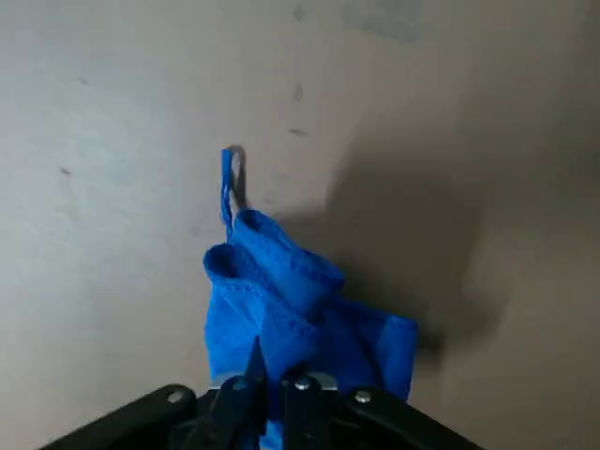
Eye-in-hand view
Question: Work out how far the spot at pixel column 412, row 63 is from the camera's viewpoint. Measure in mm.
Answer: Approx. 181 millimetres

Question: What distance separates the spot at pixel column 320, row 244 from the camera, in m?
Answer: Approx. 0.221 metres

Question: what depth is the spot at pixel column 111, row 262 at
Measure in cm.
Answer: Approx. 24.4 centimetres

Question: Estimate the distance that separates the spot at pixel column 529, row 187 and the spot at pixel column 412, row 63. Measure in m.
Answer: Approx. 0.093 metres

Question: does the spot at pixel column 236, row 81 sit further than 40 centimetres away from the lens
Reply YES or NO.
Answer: NO

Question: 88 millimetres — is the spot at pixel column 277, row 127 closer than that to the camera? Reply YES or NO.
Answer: NO

